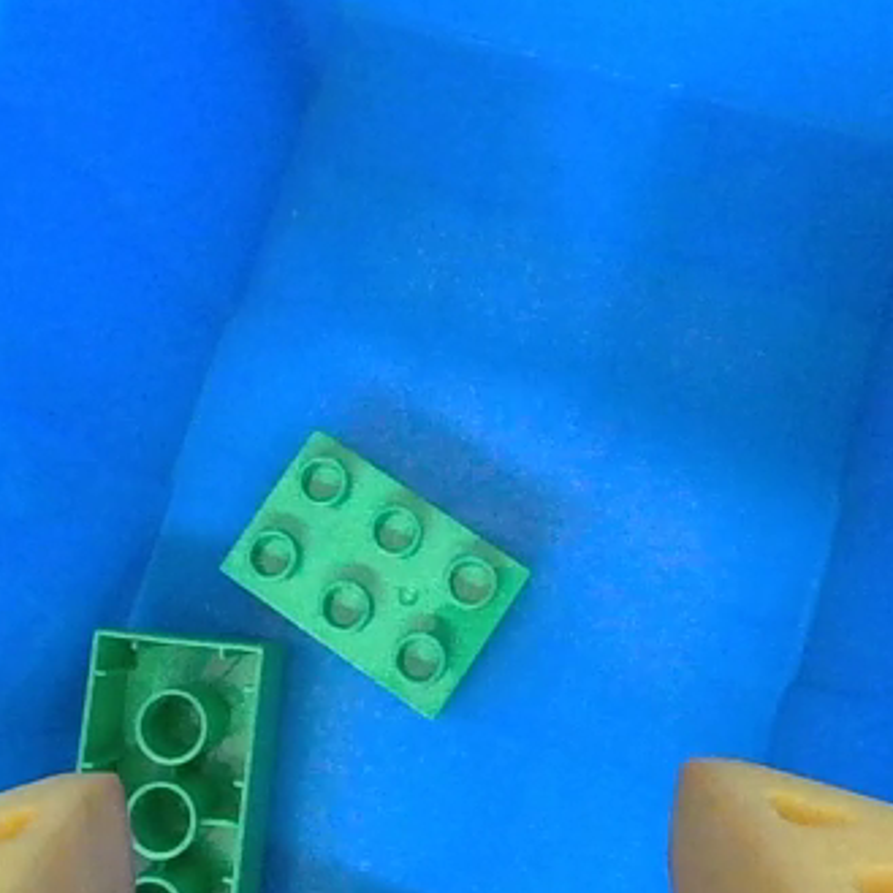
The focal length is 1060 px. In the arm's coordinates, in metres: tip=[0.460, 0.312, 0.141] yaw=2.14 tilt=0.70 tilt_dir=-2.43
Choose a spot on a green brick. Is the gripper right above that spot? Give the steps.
Green brick: pixel (346, 552)
Going straight down, the gripper lands at: (470, 747)
Offset right in the image ≈ -0.020 m
Offset up in the image ≈ 0.035 m
Image right, in the arm's axes = (cos(yaw), sin(yaw)) = (cos(2.14), sin(2.14)) = (-0.539, 0.842)
Image up, in the arm's axes = (-sin(yaw), cos(yaw)) = (-0.842, -0.539)
Move = offset right × image right + offset up × image up = -0.020 × (-0.539, 0.842) + 0.035 × (-0.842, -0.539) = (-0.019, -0.036) m
Target = tip + move = (0.460, 0.312) + (-0.019, -0.036) = (0.441, 0.276) m
Distance to move = √((-0.019)² + (-0.036)²) = 0.041 m
Lined up (within 0.02 m)? 0.041 ≥ 0.02, so no
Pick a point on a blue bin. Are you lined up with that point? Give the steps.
Blue bin: pixel (720, 169)
Going straight down, the gripper lands at: (470, 747)
Offset right in the image ≈ 0.056 m
Offset up in the image ≈ 0.113 m
Image right, in the arm's axes = (cos(yaw), sin(yaw)) = (cos(2.14), sin(2.14)) = (-0.539, 0.842)
Image up, in the arm's axes = (-sin(yaw), cos(yaw)) = (-0.842, -0.539)
Move = offset right × image right + offset up × image up = 0.056 × (-0.539, 0.842) + 0.113 × (-0.842, -0.539) = (-0.125, -0.014) m
Target = tip + move = (0.460, 0.312) + (-0.125, -0.014) = (0.335, 0.298) m
Distance to move = √((-0.125)² + (-0.014)²) = 0.126 m
Lined up (within 0.02 m)? 0.126 ≥ 0.02, so no
